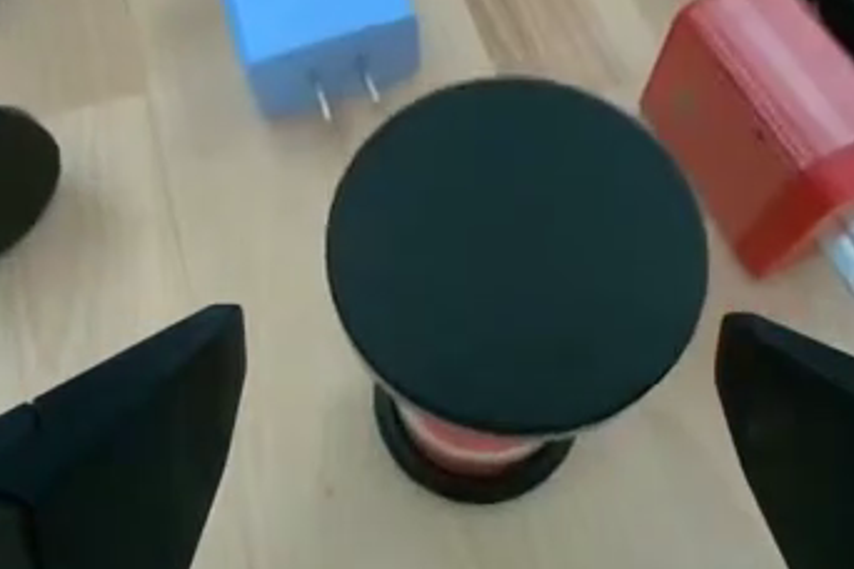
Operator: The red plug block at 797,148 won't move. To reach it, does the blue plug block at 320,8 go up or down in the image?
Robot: down
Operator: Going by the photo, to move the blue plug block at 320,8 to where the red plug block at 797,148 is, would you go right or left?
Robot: right
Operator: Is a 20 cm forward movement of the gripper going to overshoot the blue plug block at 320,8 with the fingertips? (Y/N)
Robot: Y
